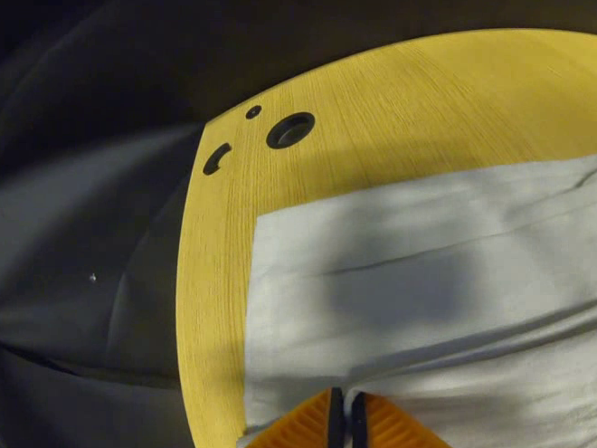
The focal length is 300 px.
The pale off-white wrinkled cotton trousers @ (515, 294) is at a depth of 5 in.
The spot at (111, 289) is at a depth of 17 in.
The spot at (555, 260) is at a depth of 4 in.
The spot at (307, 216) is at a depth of 8 in.
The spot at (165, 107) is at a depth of 14 in.
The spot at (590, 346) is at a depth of 3 in.
